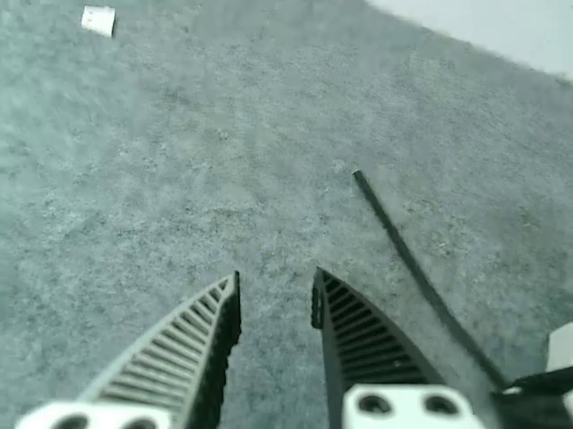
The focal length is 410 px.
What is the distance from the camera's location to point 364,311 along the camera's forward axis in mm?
102

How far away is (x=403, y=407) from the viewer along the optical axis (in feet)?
0.223

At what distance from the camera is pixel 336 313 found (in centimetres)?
10.3

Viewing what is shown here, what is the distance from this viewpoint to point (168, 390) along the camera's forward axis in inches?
3.23

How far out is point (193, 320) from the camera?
0.101 meters

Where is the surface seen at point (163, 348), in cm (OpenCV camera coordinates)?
(-2.6, 3.1, 9.2)

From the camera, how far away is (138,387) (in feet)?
0.270

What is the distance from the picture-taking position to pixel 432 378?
3.19 inches

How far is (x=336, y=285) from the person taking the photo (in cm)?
11.6

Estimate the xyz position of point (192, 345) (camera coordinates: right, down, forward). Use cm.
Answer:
(-2.0, 3.1, 9.4)

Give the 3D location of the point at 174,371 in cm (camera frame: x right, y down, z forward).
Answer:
(-2.2, 3.4, 8.6)

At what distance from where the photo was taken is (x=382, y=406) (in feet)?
0.229
